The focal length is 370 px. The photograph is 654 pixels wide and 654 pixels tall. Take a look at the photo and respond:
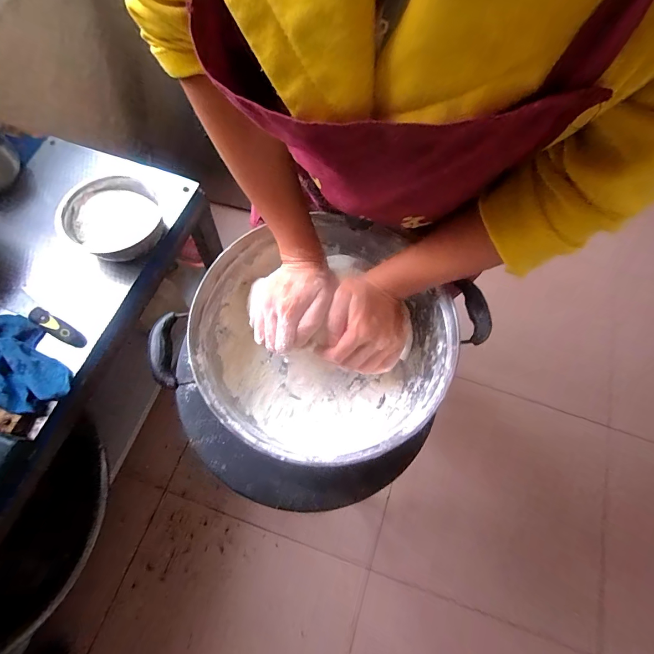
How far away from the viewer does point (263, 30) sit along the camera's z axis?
0.159 meters

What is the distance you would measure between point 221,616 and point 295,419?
838mm

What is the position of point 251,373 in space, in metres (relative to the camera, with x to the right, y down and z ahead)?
(-0.089, 0.055, 0.440)

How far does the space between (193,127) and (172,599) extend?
1.410 m

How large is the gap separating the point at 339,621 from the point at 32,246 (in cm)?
111.0

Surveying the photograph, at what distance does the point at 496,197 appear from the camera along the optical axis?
0.864ft

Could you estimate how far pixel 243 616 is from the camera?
36.77 inches

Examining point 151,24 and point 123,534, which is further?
point 123,534

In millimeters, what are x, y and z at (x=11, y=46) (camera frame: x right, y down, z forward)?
(-716, -636, 842)

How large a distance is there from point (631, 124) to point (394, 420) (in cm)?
31.0

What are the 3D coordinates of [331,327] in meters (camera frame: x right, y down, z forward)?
(0.004, 0.000, 0.374)

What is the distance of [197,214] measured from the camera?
32.58 inches

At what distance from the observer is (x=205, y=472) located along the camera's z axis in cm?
103.3

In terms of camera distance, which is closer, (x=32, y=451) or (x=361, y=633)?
(x=32, y=451)

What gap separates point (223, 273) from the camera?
41.4 centimetres

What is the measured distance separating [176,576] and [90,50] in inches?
55.40

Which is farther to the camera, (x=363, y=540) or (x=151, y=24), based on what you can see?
(x=363, y=540)

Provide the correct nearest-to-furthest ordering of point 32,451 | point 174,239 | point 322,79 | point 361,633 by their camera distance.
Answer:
1. point 322,79
2. point 32,451
3. point 174,239
4. point 361,633

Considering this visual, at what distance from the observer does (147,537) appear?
961 mm

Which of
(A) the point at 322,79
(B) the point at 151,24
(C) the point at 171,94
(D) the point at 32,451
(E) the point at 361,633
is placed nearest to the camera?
(A) the point at 322,79

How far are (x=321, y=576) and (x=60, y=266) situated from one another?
3.224ft

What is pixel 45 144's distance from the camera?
80.1cm

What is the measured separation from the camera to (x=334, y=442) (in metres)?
0.407
